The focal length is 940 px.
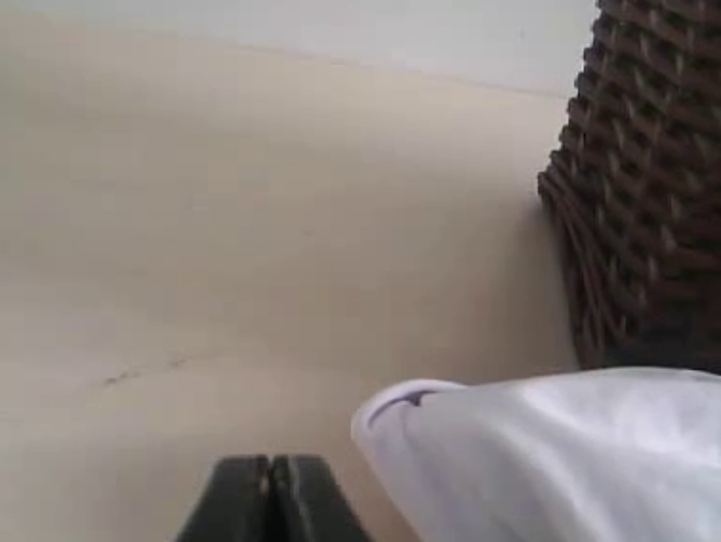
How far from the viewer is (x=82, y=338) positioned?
1.275 ft

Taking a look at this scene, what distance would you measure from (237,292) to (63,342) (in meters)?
0.088

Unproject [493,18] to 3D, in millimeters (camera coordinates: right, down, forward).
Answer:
(92, -177, 674)

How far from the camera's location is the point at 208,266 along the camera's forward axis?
0.449m

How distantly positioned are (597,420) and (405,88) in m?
0.418

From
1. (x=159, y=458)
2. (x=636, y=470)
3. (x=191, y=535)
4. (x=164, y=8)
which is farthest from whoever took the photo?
(x=164, y=8)

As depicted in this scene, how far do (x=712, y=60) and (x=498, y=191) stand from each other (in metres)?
0.220

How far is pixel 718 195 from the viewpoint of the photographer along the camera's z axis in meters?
0.357

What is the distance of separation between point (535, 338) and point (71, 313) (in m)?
0.218

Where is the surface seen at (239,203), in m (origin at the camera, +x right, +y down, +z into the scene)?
(-0.065, -0.037, 0.501)

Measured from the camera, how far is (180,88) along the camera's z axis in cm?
59.7

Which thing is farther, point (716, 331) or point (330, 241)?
point (330, 241)

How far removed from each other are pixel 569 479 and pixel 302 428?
0.440 feet

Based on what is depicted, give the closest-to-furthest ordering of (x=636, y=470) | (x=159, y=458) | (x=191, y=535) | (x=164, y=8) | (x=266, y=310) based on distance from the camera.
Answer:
(x=191, y=535) → (x=636, y=470) → (x=159, y=458) → (x=266, y=310) → (x=164, y=8)

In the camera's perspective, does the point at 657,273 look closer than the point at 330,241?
Yes

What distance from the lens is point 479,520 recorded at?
30.1cm

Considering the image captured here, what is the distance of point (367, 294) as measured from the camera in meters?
0.459

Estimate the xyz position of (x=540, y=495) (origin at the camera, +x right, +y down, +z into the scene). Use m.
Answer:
(0.050, 0.062, 0.268)

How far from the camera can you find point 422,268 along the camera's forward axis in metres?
0.488

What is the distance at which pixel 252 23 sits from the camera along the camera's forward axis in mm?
659

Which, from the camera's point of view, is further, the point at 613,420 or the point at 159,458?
the point at 159,458

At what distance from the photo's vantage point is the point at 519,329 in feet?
1.520

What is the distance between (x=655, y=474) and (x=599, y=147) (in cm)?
22.1
